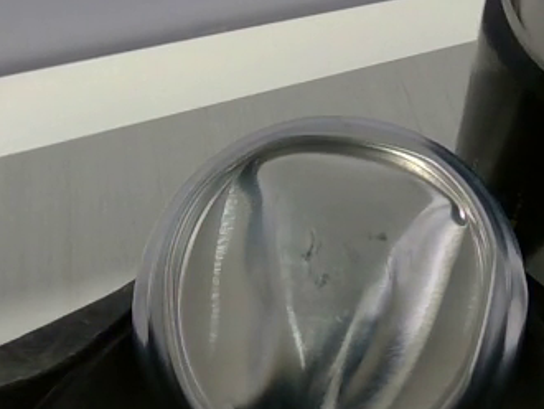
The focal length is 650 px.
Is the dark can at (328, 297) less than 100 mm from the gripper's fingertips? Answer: yes
